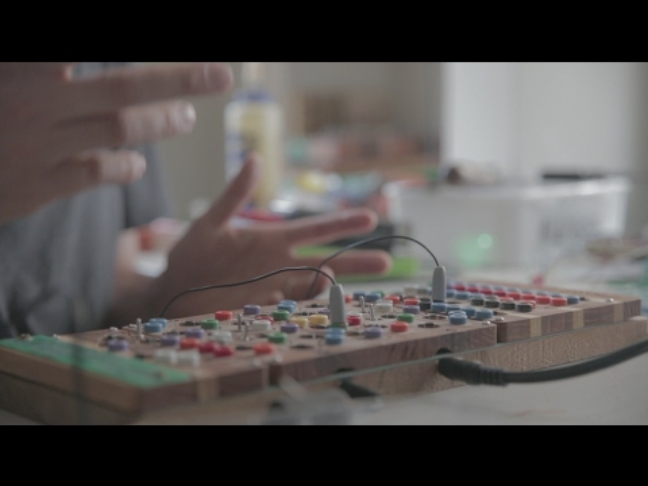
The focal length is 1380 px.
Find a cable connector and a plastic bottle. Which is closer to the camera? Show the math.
Cable connector: at (471, 373), depth ≈ 83.0 cm
Plastic bottle: at (255, 132), depth ≈ 173.9 cm
Comparison: 83.0 < 173.9
Closer: cable connector
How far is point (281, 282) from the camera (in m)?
1.038
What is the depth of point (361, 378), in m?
0.798
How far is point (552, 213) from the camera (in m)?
1.403
